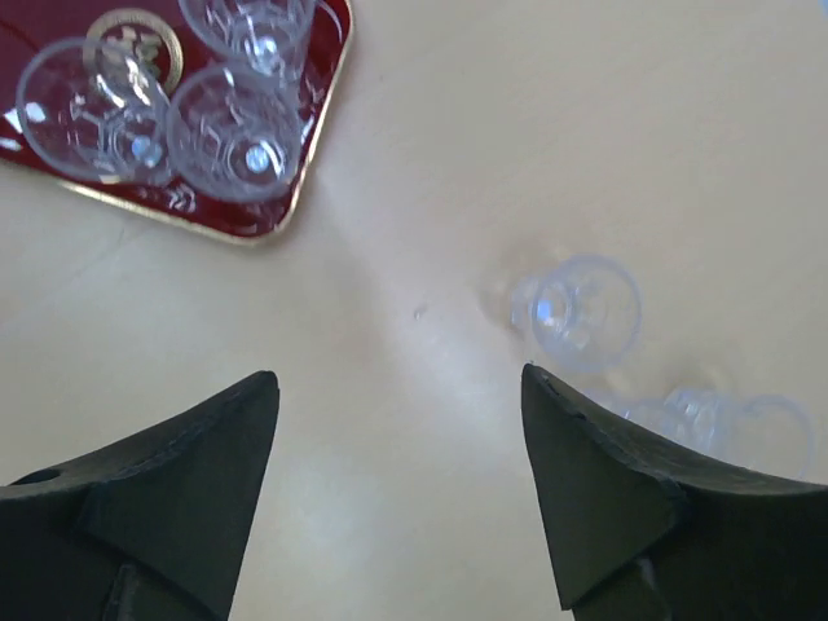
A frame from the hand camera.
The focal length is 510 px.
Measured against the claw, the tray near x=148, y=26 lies left.
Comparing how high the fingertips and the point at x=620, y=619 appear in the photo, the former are higher.
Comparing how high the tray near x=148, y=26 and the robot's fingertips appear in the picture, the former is higher.
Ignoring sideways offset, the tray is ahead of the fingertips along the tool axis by 24.1 centimetres.
